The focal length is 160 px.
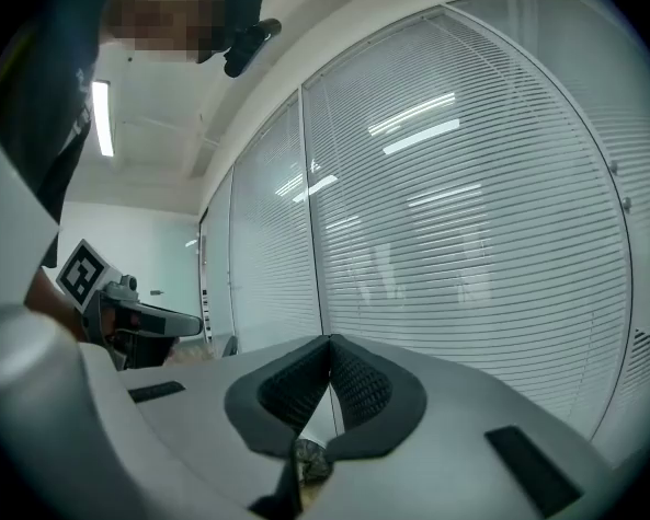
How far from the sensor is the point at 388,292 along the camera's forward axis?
527 mm

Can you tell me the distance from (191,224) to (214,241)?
1.642m

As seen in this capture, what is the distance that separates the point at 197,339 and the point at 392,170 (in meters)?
3.952

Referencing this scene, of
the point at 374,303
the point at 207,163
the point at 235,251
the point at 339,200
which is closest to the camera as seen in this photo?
the point at 374,303

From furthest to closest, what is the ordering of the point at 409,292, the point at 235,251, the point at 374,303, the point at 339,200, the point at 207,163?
the point at 207,163 → the point at 235,251 → the point at 339,200 → the point at 374,303 → the point at 409,292

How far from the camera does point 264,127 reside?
1188 mm

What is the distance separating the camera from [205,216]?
2.762 meters

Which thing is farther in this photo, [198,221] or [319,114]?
[198,221]

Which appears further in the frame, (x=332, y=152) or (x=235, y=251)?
(x=235, y=251)

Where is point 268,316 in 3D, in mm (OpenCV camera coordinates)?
(-366, 366, 1016)

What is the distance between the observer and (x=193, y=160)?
249.5 cm

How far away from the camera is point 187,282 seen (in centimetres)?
268.7

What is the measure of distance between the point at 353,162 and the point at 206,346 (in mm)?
3547

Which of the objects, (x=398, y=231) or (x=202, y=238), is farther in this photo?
(x=202, y=238)

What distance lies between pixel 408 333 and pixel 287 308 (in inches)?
24.28

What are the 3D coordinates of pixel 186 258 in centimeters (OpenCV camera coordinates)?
(-267.6, 0.1, 272.1)

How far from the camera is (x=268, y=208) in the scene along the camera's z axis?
3.344 feet

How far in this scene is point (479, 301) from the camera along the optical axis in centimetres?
34.4

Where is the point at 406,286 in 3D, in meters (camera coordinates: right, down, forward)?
(0.255, 0.085, 0.488)

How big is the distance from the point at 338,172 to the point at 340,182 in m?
0.052

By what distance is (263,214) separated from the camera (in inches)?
41.58

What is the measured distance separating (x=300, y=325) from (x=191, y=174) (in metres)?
4.110

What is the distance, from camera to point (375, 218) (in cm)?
55.6
